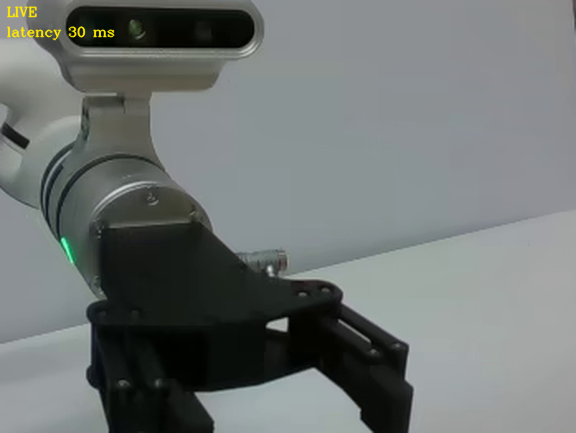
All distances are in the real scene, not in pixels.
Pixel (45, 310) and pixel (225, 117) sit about 9.3 inches from each other.
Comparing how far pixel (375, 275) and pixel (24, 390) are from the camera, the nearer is pixel (24, 390).
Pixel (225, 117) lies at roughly 35.1 inches from the camera.
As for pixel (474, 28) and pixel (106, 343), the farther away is pixel (474, 28).
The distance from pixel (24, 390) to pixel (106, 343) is 15.8 inches.
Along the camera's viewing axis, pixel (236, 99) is 35.0 inches out.
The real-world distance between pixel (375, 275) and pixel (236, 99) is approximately 7.8 inches.
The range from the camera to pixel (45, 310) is 34.8 inches.
